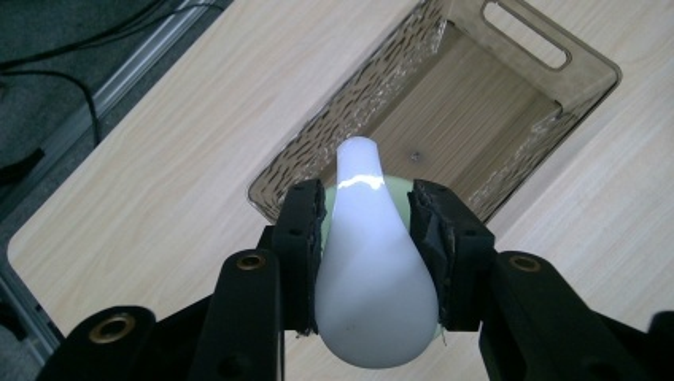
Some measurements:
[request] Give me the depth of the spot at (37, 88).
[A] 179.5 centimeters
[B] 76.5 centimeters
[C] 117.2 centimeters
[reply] [C]
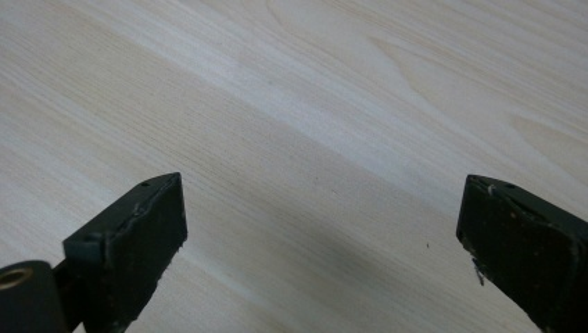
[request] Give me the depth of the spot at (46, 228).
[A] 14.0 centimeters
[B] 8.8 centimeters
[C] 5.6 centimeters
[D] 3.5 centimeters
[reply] [A]
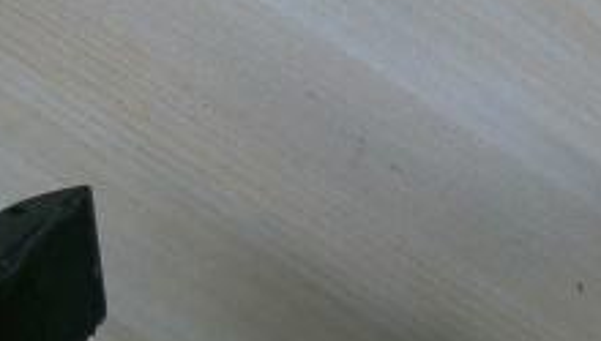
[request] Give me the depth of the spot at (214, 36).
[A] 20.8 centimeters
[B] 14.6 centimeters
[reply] [B]
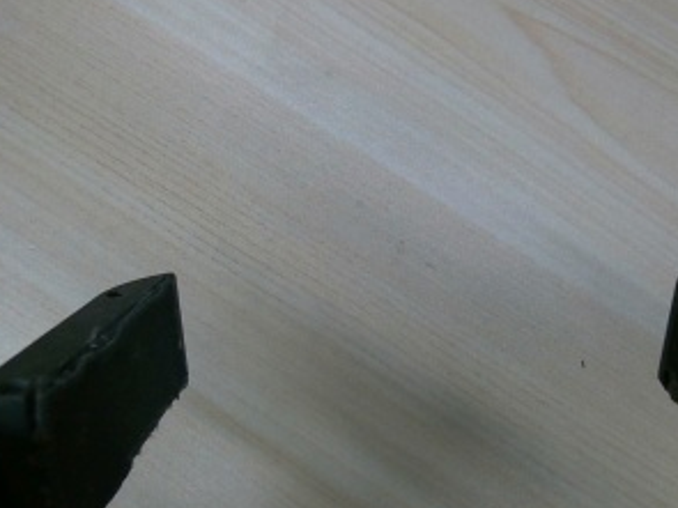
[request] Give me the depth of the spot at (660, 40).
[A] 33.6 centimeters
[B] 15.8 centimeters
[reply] [B]
